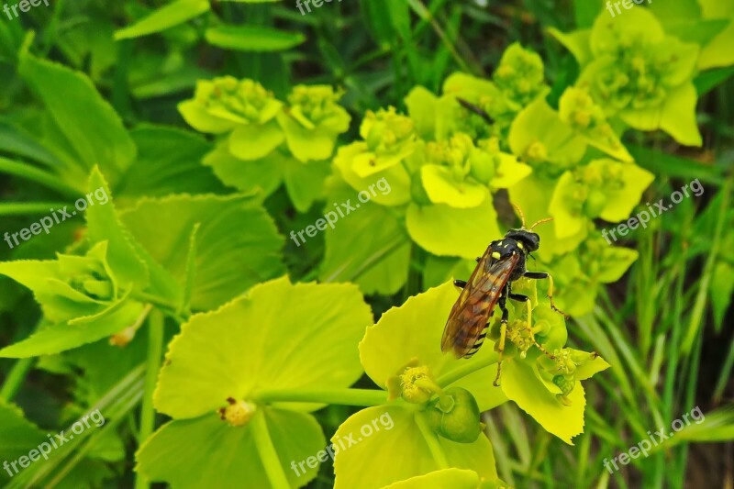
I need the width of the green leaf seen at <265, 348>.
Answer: The green leaf seen at <265, 348>: about 13 millimeters.
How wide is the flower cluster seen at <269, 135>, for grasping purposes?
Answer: Best guess: 21 millimeters.
